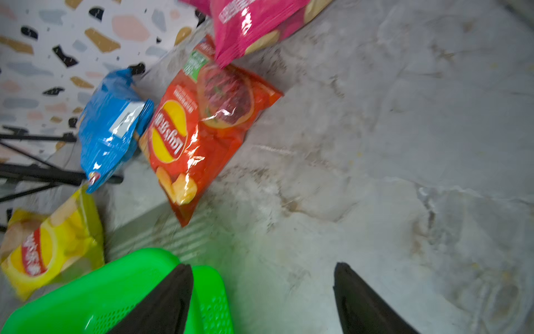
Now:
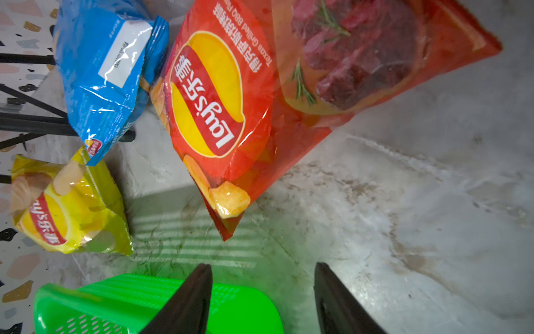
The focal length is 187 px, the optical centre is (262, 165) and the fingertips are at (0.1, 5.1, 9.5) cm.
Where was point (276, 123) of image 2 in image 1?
[202, 134]
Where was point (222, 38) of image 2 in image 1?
[177, 101]
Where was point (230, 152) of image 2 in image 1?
[181, 154]
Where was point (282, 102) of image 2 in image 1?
[203, 123]
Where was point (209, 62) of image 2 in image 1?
[171, 112]
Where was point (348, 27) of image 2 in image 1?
[224, 91]
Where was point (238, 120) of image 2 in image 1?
[184, 134]
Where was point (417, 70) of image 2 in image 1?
[254, 104]
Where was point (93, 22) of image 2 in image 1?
[111, 105]
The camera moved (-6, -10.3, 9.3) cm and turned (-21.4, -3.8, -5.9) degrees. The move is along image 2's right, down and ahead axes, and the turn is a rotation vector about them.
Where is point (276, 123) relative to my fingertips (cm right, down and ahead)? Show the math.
Match in image 1: (202, 134)
Lens distortion: small
Without the rotation = (202, 134) rotated by (21.4, 3.8, 5.9) degrees = (215, 48)
Shift in y = 48 - 123 = -75 px
Pixels from centre = 48 - 165 = -117 px
Depth = (focal length * move down - pixels from centre * move ahead) / shift = (187 * (-10.3) - (-117) * 9.3) / (-75) = (-1926.1 - (-1088.1)) / (-75) = -838 / (-75) = 11.2 cm
Right of the camera: about 0.8 cm
Down from the camera: about -2.3 cm
From the fingertips = (right, down, depth) - fingertips = (0.8, -2.3, 11.2) - (0.1, 5.1, 9.5) = (0.7, -7.4, 1.7) cm
Between the fingers? no
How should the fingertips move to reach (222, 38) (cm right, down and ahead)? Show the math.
Match in image 1: (177, 101)
Lens distortion: small
Without the rotation = (177, 101) rotated by (21.4, 3.8, 5.9) degrees = (185, 0)
Shift in y = 0 - 38 = -38 px
Pixels from centre = 0 - 165 = -165 px
Depth = (focal length * move down - pixels from centre * move ahead) / shift = (187 * (-10.3) - (-165) * 9.3) / (-38) = (-1926.1 - (-1534.5)) / (-38) = -391.6 / (-38) = 10.3 cm
Right of the camera: about -2.3 cm
Down from the camera: about -6.6 cm
From the fingertips = (right, down, depth) - fingertips = (-2.3, -6.6, 10.3) - (0.1, 5.1, 9.5) = (-2.4, -11.7, 0.8) cm
Between the fingers? no
